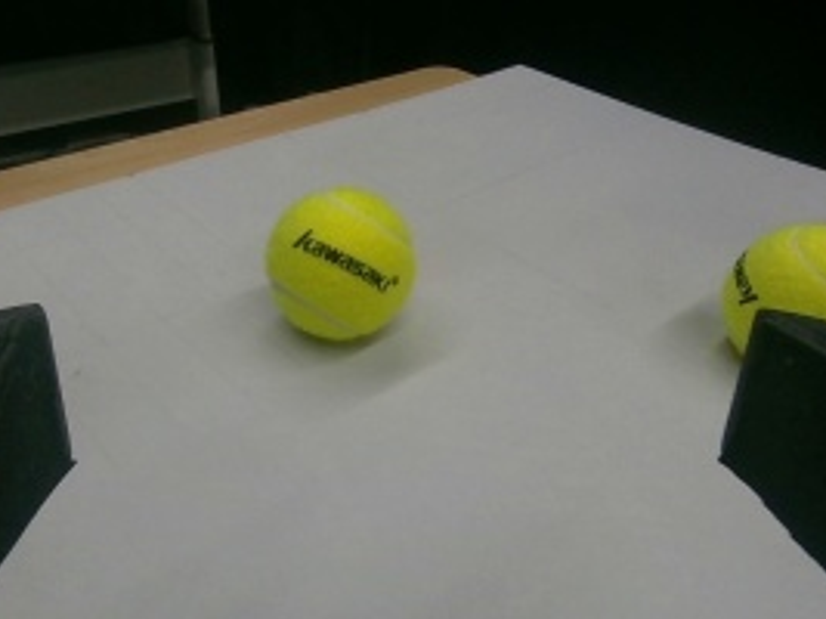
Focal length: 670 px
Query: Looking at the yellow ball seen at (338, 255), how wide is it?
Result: 0.062 m.
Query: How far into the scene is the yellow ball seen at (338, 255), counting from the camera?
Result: 0.273 m.
